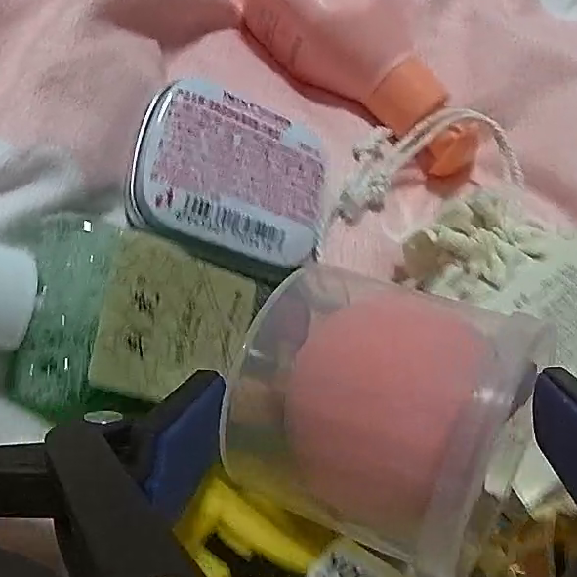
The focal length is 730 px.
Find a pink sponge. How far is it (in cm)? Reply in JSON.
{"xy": [381, 386], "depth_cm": 13.1}
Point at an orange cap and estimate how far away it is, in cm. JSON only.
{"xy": [408, 95], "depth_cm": 25.6}
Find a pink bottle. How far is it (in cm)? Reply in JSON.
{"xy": [321, 7], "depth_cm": 25.0}
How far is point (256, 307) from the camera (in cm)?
18.8
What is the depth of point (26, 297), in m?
0.146
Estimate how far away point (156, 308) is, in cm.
16.4
